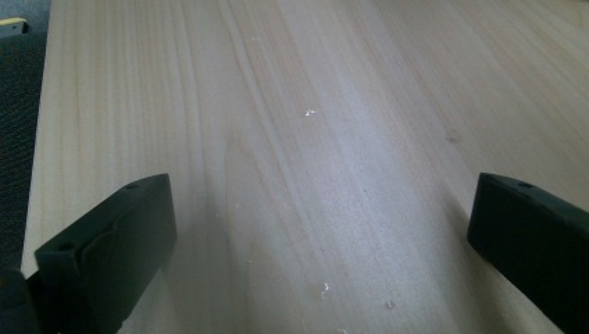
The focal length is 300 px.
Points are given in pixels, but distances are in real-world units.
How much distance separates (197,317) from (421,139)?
9.7 cm

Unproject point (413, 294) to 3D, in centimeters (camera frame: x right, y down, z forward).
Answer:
(3.6, 3.7, 8.9)

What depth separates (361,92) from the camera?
124 mm

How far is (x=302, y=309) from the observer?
87mm

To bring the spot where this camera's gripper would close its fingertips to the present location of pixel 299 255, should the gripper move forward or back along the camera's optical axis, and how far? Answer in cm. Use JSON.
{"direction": "back", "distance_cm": 1.8}

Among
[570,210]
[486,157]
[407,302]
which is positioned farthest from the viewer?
[486,157]

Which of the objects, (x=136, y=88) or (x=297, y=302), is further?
(x=136, y=88)

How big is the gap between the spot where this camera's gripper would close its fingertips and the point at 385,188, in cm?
2.4

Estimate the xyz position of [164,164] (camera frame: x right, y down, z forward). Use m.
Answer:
(-0.047, -0.001, 0.109)

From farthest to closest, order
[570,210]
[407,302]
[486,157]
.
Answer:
[486,157]
[407,302]
[570,210]

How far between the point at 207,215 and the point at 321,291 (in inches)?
1.73

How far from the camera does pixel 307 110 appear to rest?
0.12 m

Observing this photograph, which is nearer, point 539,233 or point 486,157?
point 539,233

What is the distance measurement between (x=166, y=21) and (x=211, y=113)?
2.44 inches

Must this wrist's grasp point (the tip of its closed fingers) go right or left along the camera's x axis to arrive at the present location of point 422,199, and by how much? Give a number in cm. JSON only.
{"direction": "right", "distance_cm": 3.5}

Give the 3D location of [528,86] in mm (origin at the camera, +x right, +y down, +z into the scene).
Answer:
(98, -34, 124)

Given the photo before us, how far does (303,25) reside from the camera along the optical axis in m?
0.14

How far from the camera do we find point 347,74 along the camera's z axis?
0.13 meters

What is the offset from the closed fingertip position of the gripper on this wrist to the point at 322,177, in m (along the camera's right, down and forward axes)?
(0.001, -0.005, -0.006)

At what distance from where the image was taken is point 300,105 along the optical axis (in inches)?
4.78

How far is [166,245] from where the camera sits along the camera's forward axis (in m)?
0.09

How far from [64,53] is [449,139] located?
168mm

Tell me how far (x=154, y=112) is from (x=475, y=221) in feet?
0.39

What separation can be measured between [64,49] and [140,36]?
34mm

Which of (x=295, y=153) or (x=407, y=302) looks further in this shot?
(x=295, y=153)

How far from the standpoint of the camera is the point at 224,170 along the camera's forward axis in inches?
4.26

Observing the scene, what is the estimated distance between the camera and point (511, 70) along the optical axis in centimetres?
12.9
